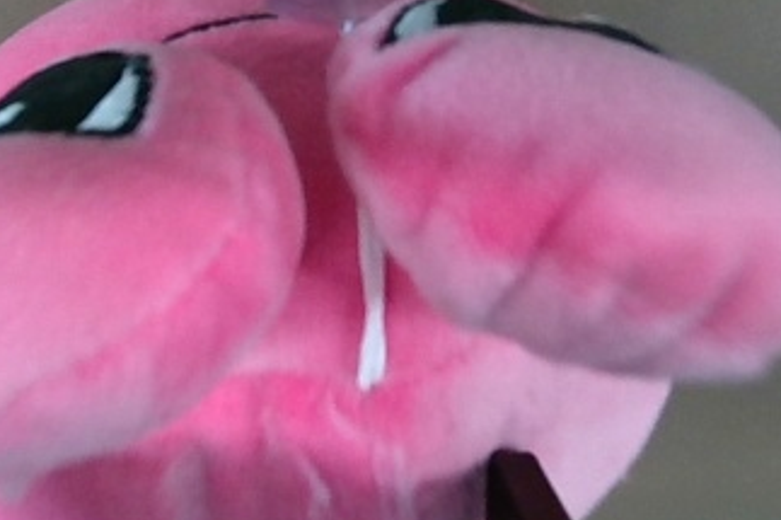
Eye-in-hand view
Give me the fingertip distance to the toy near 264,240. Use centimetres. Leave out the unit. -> 7.3
